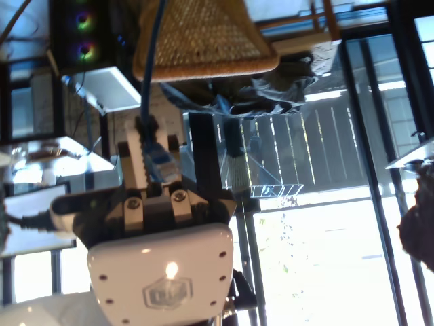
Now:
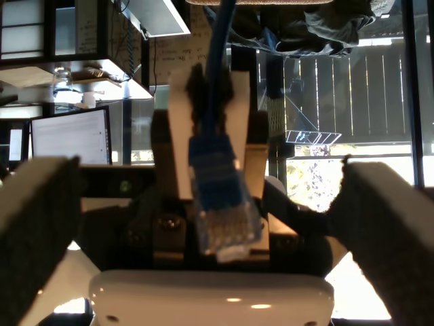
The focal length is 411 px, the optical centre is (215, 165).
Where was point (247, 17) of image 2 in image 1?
[200, 87]
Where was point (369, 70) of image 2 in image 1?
[320, 122]
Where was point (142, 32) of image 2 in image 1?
[99, 108]
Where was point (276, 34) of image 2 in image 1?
[228, 100]
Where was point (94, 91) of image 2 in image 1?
[54, 168]
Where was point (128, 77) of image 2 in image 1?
[88, 151]
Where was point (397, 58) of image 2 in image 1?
[344, 108]
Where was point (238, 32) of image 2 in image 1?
[192, 100]
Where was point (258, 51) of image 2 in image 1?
[213, 116]
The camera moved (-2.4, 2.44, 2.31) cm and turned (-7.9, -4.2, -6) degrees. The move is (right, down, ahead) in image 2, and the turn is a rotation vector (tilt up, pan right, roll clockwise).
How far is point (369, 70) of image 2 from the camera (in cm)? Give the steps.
Same point in image 1: (320, 122)
Lens distortion: small
Corrected for the turn = (320, 122) rotated by (7.9, 4.2, 6) degrees = (363, 75)
Shift in x = 363 - 369 = -6 px, too small to triangulate
Depth by eye ≈ 285.4 cm
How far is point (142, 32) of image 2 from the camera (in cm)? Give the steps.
Same point in image 1: (99, 108)
Lens distortion: small
Corrected for the turn = (99, 108) rotated by (7.9, 4.2, 6) degrees = (137, 40)
Shift in y = 40 - 32 = 8 px, too small to triangulate
Depth by eye ≈ 211.0 cm
